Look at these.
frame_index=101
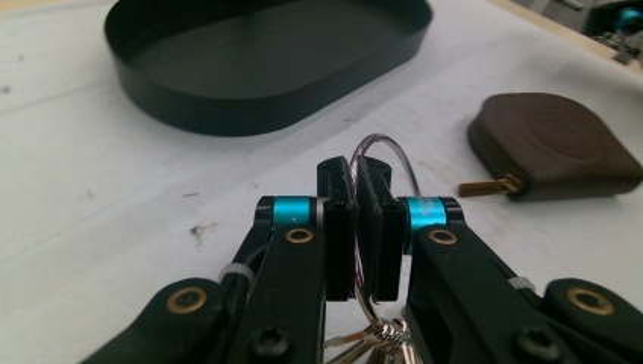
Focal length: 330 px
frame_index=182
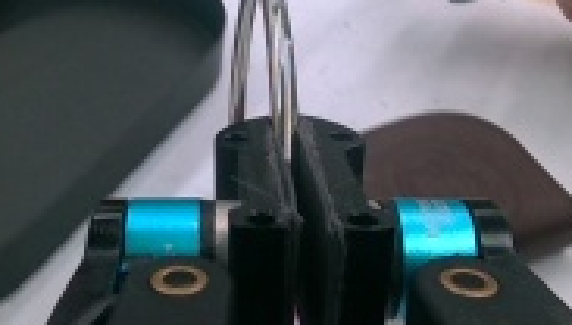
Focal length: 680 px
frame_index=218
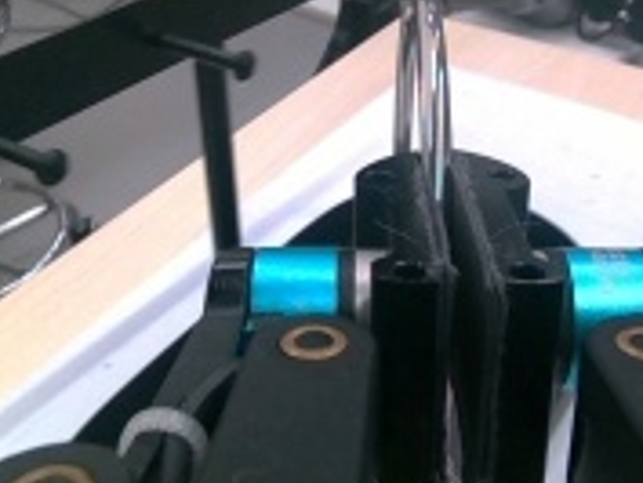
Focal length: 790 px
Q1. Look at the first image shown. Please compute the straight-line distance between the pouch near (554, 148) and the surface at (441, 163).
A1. 2.8 in

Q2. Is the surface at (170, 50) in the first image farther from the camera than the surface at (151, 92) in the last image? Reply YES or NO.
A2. NO

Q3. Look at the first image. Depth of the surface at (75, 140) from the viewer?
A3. 7.2 in

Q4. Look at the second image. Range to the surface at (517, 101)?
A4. 16.6 in

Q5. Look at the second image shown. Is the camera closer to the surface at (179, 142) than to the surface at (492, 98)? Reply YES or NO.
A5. YES

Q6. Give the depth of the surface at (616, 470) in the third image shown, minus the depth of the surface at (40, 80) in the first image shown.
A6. -5.5 in

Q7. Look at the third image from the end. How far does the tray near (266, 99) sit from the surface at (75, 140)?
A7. 4.3 in

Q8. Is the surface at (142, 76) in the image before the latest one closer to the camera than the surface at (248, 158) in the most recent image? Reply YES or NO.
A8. YES

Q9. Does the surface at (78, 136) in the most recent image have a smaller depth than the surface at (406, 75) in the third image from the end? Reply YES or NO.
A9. NO

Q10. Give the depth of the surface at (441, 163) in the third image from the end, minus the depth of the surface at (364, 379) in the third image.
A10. 6.2 in

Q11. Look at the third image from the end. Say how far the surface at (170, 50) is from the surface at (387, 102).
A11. 6.7 in

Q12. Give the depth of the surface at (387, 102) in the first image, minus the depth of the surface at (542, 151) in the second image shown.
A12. -5.0 in

